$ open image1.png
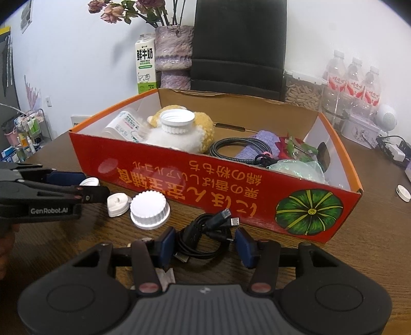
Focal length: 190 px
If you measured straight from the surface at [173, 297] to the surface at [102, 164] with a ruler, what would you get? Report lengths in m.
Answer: approximately 0.203 m
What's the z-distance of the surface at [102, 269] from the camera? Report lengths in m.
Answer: approximately 0.063 m
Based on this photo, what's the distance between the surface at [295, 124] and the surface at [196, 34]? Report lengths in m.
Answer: approximately 0.374 m
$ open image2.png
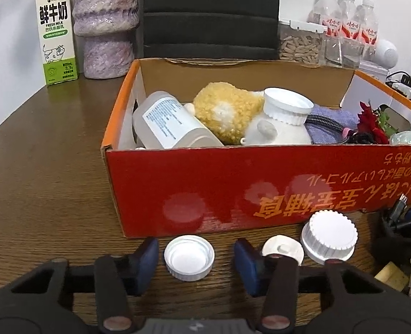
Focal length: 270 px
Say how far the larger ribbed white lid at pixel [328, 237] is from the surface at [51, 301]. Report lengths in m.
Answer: approximately 0.161 m
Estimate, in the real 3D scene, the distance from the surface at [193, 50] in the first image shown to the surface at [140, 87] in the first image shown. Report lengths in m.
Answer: approximately 0.247 m
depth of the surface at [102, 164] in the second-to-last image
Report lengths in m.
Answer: approximately 0.206 m
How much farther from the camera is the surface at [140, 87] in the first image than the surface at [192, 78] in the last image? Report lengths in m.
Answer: 0.244 m
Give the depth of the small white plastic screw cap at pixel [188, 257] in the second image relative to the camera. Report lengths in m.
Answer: approximately 0.158 m
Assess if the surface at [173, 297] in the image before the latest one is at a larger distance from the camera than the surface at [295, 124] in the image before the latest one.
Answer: no
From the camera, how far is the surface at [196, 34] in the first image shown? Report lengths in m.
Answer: approximately 0.409 m
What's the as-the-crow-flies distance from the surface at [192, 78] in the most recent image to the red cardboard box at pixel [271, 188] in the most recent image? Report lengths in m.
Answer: approximately 0.231 m
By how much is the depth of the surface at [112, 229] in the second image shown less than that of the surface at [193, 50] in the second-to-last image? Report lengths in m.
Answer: 0.258 m
